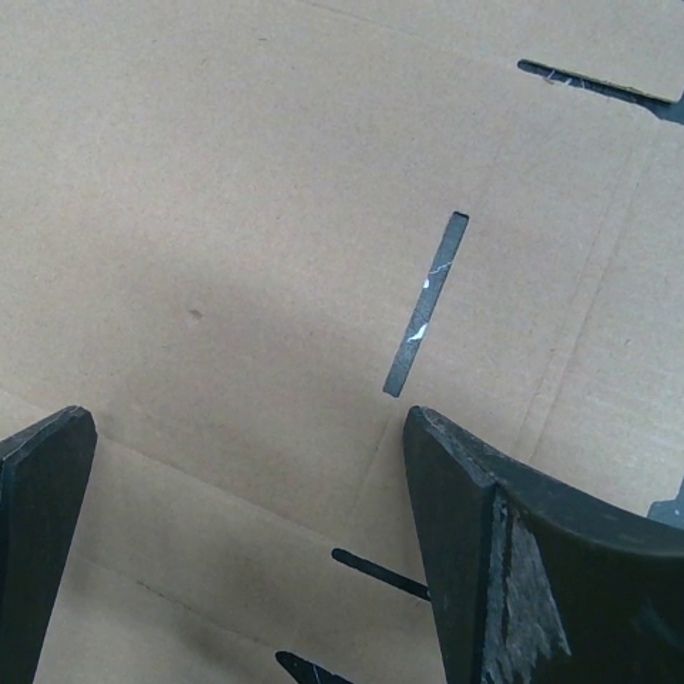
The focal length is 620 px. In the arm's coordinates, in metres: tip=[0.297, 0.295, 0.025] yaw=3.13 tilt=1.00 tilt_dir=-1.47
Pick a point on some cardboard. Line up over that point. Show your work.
Cardboard: at (104, 205)
Spot straight below the gripper: (253, 421)
Error right in the picture ≈ -0.041 m
Error up in the picture ≈ 0.061 m
Picture right, in the arm's axes = (cos(yaw), sin(yaw)) = (cos(3.13), sin(3.13)) = (-1.000, 0.012)
Picture up, in the arm's axes = (-sin(yaw), cos(yaw)) = (-0.012, -1.000)
Move = error right · picture right + error up · picture up = -0.041 · (-1.000, 0.012) + 0.061 · (-0.012, -1.000) = (0.040, -0.061) m
New position = tip + move = (0.297, 0.295) + (0.040, -0.061) = (0.337, 0.234) m
Distance to move = √(0.040² + (-0.061)²) = 0.073 m
Lined up to begin with (within 0.02 m)? 0.073 ≥ 0.02, so no
